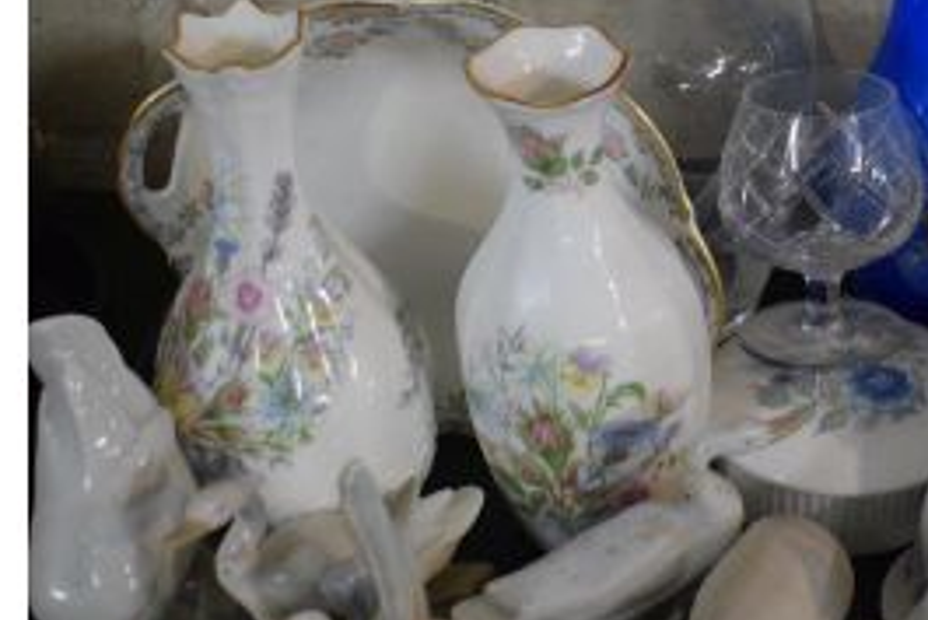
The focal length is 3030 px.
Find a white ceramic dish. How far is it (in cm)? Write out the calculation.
Location: (400, 155)
Endpoints: (134, 113), (688, 204)
Size in pixels = sqrt((688 - 134)^2 + (204 - 113)^2) = 561 px
Actual size ≈ 20.4 cm
Distance from the camera = focal length * actual size / size in pixels = 3030 * 20.4 / 561 = 110.2 cm
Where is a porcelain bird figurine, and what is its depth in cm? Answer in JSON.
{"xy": [106, 523], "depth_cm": 97.9}
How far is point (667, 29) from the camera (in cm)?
119.3
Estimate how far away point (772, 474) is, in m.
1.072
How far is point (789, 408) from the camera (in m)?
1.094
